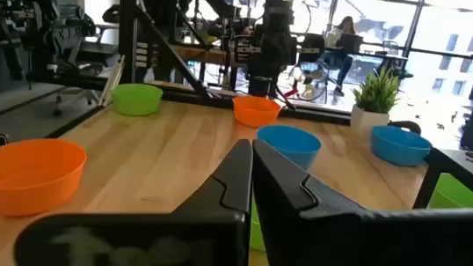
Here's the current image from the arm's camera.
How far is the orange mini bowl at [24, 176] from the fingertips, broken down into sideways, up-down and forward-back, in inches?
11.2 in to the left; 6.4 in down; 8.7 in forward
